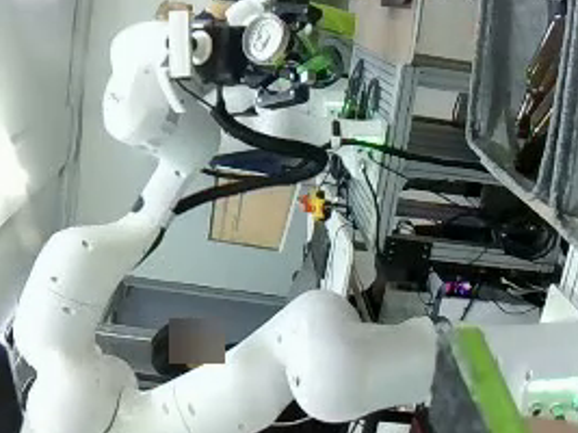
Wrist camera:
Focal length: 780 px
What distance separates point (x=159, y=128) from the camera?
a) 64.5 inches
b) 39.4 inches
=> b)
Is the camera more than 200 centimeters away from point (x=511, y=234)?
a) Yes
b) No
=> a)
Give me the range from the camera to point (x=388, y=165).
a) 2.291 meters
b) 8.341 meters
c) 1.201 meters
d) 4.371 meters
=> a)
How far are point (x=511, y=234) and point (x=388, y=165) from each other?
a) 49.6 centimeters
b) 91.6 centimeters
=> a)
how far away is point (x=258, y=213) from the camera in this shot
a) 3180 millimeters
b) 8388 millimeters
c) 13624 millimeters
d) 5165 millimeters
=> a)
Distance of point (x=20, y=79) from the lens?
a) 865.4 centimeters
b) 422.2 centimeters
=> b)
